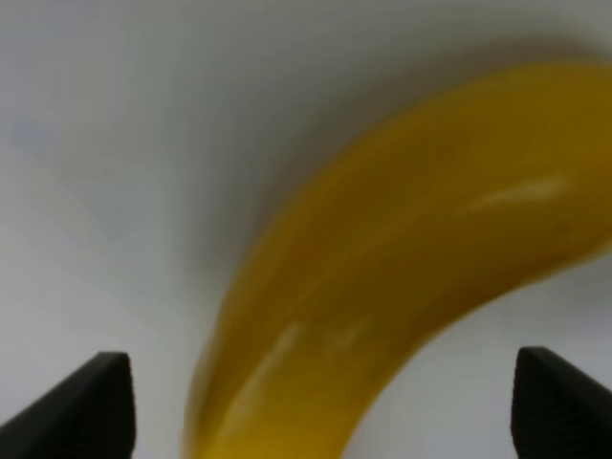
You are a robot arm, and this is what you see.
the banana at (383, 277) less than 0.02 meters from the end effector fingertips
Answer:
No.
